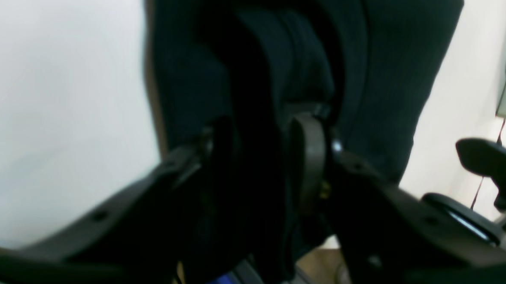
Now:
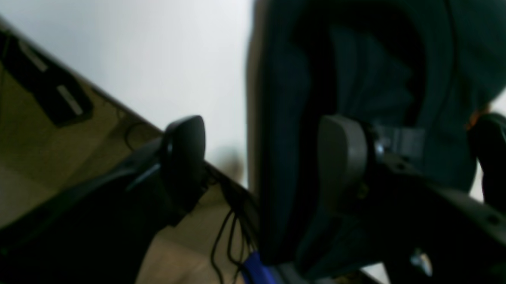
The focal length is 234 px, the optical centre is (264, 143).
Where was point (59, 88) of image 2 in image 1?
out of view
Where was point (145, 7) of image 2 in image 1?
out of view
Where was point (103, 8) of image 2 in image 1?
out of view
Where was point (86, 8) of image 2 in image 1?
out of view
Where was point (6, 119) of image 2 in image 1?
out of view
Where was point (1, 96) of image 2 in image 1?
out of view
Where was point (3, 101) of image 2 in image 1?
out of view
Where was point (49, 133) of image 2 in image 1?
out of view
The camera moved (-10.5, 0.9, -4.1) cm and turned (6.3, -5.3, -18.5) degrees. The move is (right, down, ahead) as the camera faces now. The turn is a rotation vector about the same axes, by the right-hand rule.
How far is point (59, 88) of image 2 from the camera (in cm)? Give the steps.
In image 1: out of view, so can't triangulate
Estimated depth ≈ 67.5 cm
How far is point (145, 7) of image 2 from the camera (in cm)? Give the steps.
In image 1: out of view, so can't triangulate
Estimated depth ≈ 12.5 cm
